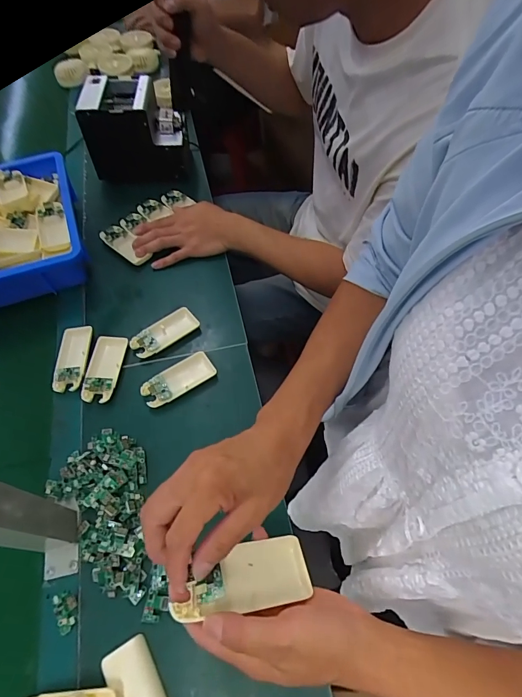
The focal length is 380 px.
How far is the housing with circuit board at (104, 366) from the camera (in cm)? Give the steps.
Opposite edges: (111, 336), (91, 402)
True size ≈ 10.2 cm
Apparent size = √((111 - 91)² + (402 - 336)²) = 69 px
Depth = focal length · true size / apparent size = 380 · 10.2 / 69 = 56.2 cm
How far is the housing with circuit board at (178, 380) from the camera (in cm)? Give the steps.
Opposite edges: (146, 402), (213, 364)
True size ≈ 11.2 cm
Apparent size = √((213 - 146)² + (402 - 364)²) = 77 px
Depth = focal length · true size / apparent size = 380 · 11.2 / 77 = 55.3 cm
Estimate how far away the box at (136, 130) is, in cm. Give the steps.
Opposite edges: (78, 124), (185, 124)
True size ≈ 21.7 cm
Apparent size = 185 - 78 = 107 px
Depth = focal length · true size / apparent size = 380 · 21.7 / 107 = 77.1 cm
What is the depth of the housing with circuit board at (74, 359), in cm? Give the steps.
Opposite edges: (78, 327), (63, 393)
True size ≈ 10.2 cm
Apparent size = √((78 - 63)² + (393 - 327)²) = 68 px
Depth = focal length · true size / apparent size = 380 · 10.2 / 68 = 57.0 cm
